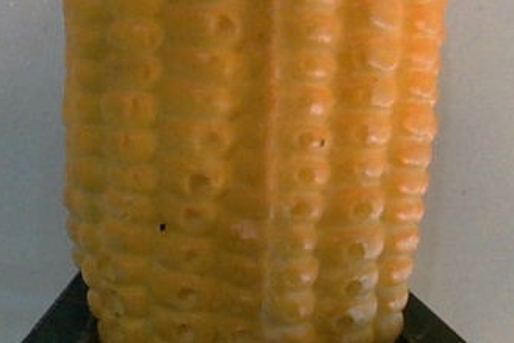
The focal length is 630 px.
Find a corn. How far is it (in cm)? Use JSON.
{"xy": [257, 61], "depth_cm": 6.4}
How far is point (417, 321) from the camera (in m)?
0.077
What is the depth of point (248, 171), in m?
0.065
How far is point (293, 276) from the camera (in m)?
0.067
